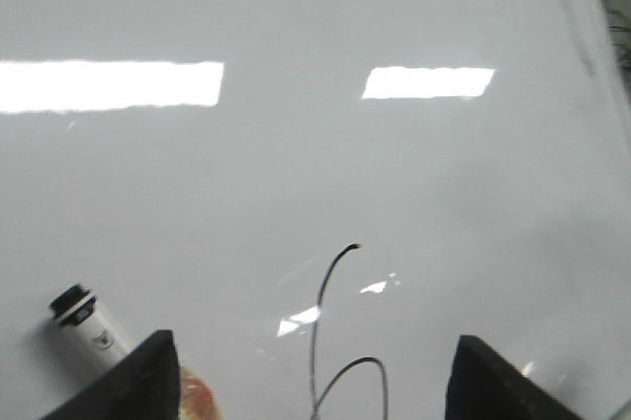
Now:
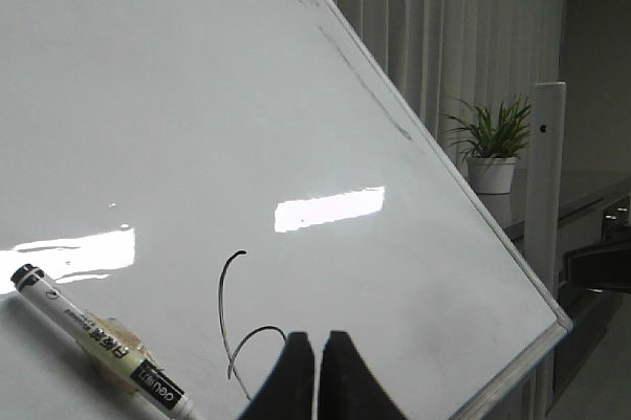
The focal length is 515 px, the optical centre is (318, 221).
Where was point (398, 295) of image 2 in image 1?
[528, 313]
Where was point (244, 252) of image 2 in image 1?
[356, 247]
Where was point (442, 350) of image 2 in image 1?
[562, 389]
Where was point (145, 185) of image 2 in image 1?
[248, 143]
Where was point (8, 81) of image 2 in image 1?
out of view
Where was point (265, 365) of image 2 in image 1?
[355, 413]
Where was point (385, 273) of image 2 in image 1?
[519, 281]
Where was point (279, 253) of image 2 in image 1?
[398, 251]
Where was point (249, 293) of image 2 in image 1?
[353, 310]
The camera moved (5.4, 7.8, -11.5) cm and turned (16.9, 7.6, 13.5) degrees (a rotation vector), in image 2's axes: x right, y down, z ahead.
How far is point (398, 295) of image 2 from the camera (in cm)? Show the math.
Same point in image 1: (528, 313)
Lens distortion: small
Without the rotation = (528, 313) rotated by (-16.9, -7.6, -13.5) degrees = (501, 425)
Disparity in y = 425 - 295 = 130 px
Pixels from centre = 425 - 221 = 204 px
Depth = (focal length * move down - pixels from centre * move ahead) / disparity = (515 * 7.8 - 204 * (-11.5)) / 130 = (4017 - (-2346)) / 130 = 6363 / 130 = 48.9 cm
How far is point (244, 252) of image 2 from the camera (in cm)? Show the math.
Same point in image 1: (356, 247)
Lens distortion: small
Without the rotation = (356, 247) rotated by (-16.9, -7.6, -13.5) degrees = (312, 403)
Disparity in y = 403 - 252 = 151 px
Pixels from centre = 403 - 221 = 182 px
Depth = (focal length * move down - pixels from centre * move ahead) / disparity = (515 * 7.8 - 182 * (-11.5)) / 151 = (4017 - (-2093)) / 151 = 6110 / 151 = 40.5 cm
